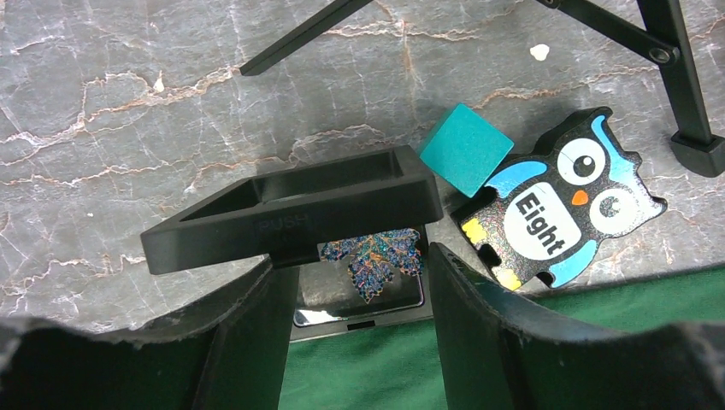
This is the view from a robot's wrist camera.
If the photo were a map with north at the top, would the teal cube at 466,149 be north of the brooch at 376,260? Yes
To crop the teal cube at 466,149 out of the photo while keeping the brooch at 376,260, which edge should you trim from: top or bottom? Top
